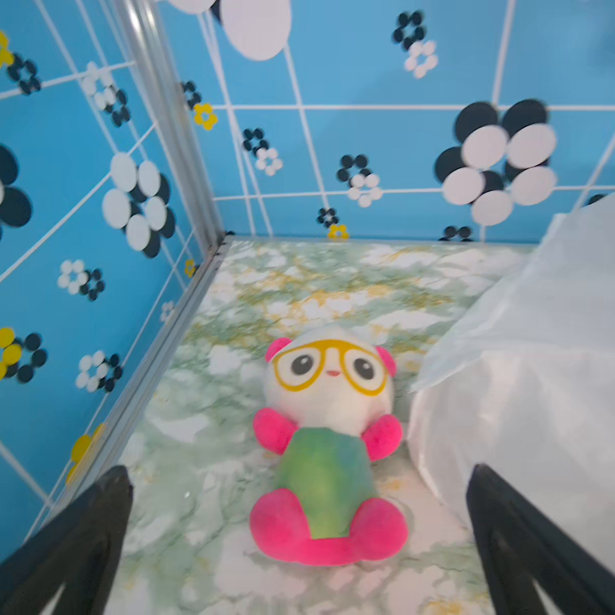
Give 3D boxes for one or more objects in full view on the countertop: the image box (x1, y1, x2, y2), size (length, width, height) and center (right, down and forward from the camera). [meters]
1. pink panda plush toy: [250, 325, 408, 566]; [0.167, 0.120, 0.081]; [0.020, 0.109, 0.314] m

